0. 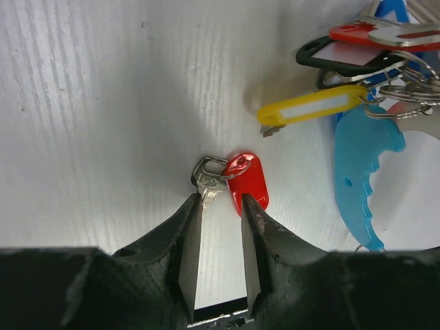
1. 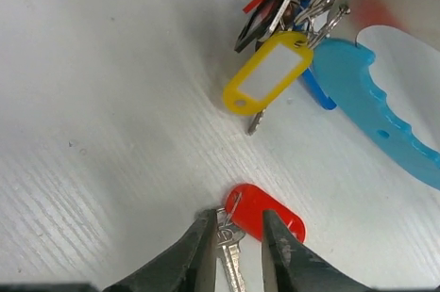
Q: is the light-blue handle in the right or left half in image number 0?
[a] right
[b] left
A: [a] right
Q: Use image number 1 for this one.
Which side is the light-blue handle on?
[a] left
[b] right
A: [b] right
